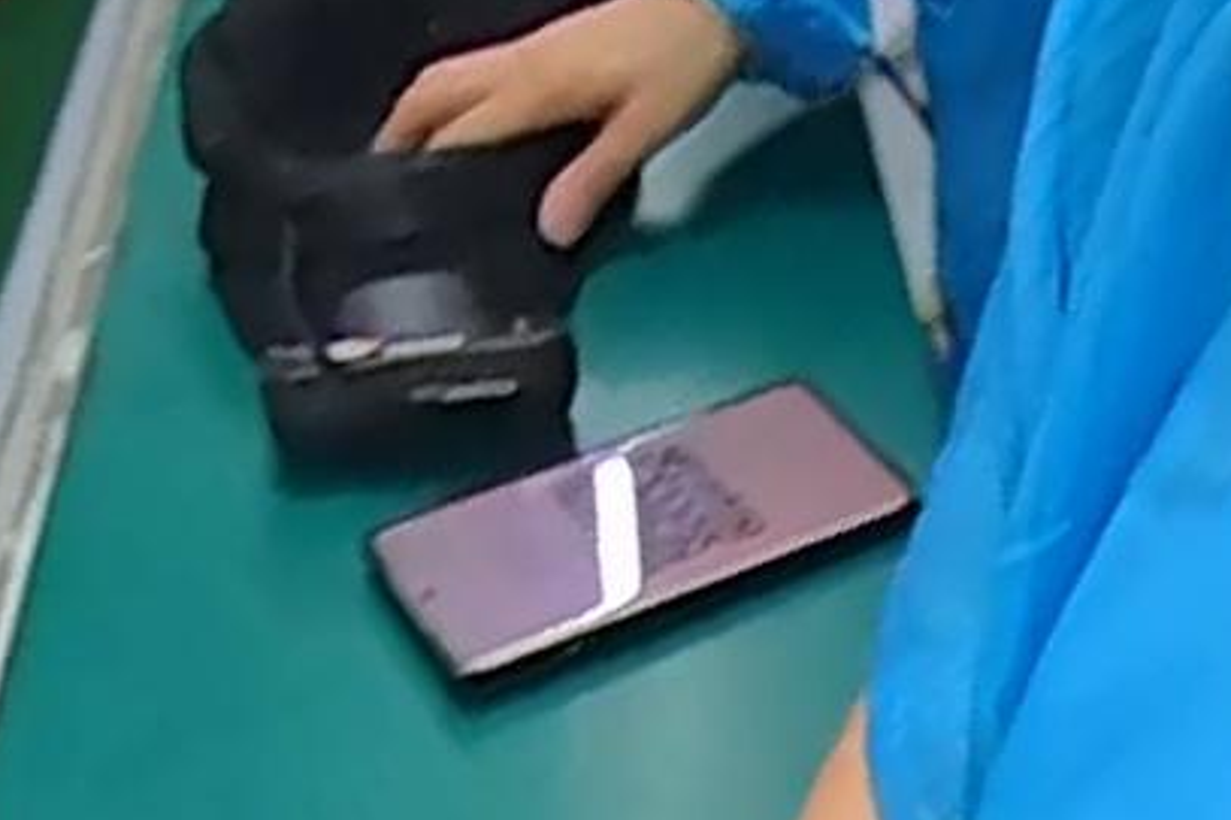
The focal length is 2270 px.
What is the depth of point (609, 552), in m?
0.704
